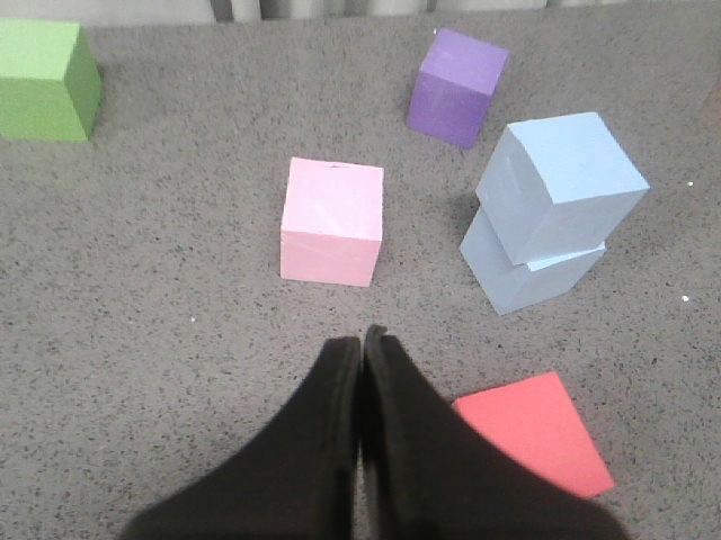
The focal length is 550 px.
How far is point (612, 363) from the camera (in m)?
0.37
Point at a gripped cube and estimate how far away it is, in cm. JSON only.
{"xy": [331, 230], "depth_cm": 33.4}
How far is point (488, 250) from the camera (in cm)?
37.1
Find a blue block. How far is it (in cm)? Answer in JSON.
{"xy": [512, 286], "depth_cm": 35.9}
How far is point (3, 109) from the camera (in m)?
0.40
